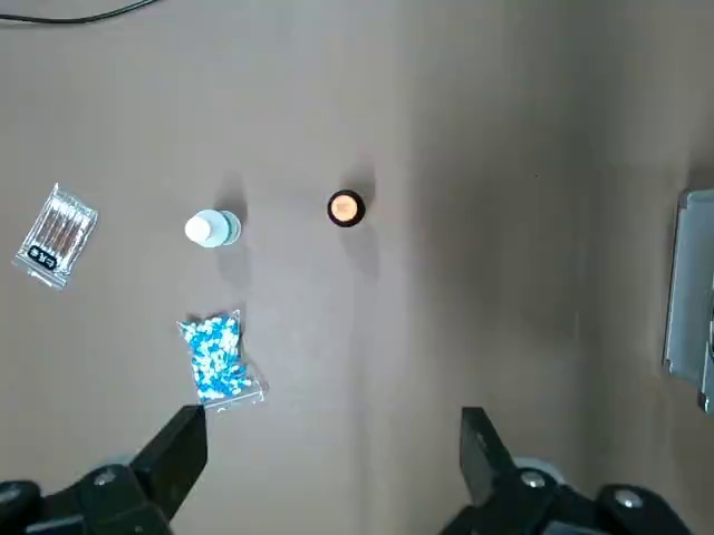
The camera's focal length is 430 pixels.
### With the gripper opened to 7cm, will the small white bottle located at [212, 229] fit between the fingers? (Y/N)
Y.

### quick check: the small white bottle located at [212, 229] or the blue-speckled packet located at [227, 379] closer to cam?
The small white bottle.

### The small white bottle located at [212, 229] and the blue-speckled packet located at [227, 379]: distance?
0.226m.

